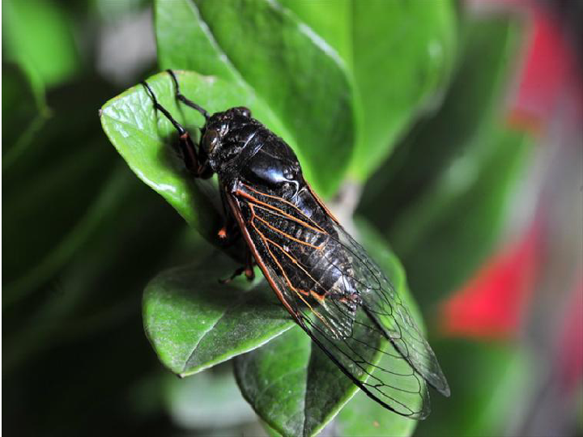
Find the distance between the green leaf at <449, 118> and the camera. 20.3 cm.
